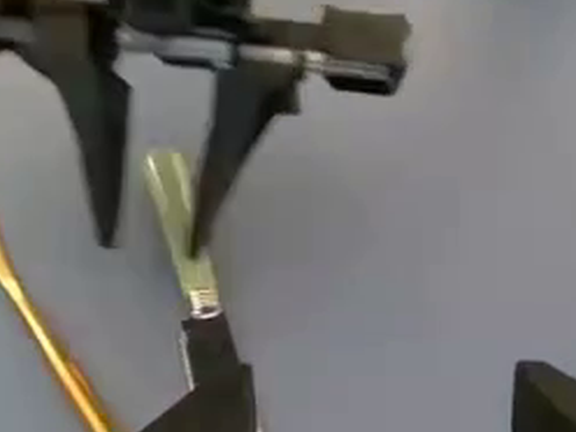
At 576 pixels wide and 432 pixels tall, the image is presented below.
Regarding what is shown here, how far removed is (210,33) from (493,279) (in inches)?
5.90

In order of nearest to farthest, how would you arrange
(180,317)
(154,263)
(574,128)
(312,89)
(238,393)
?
(238,393), (180,317), (154,263), (574,128), (312,89)

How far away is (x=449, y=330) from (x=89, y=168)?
0.15 metres

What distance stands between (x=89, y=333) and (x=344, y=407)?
0.10m

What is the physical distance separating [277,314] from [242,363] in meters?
0.03

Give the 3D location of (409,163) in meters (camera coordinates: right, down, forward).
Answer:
(0.061, -0.025, 0.374)

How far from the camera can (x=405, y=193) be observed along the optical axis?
1.167 ft

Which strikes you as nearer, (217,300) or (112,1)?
(112,1)

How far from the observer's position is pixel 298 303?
302 millimetres

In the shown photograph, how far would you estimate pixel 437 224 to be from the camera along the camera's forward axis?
33.9 centimetres

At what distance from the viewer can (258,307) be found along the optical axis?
30.1 centimetres

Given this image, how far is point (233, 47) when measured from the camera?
279mm

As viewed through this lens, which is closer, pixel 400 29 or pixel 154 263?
pixel 400 29

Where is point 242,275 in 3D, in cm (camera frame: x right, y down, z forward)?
(-1.9, 2.5, 31.5)

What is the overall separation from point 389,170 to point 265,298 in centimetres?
10.4

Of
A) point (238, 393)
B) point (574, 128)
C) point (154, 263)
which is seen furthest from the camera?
point (574, 128)

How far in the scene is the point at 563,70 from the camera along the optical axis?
1.456 ft

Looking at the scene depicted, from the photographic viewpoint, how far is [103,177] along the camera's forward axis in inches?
11.46

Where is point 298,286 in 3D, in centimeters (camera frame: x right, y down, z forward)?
(0.5, 3.0, 31.0)

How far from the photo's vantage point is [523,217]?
342mm

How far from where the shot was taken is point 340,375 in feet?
0.90

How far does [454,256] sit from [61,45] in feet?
0.58

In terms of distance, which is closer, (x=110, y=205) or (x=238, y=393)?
(x=238, y=393)
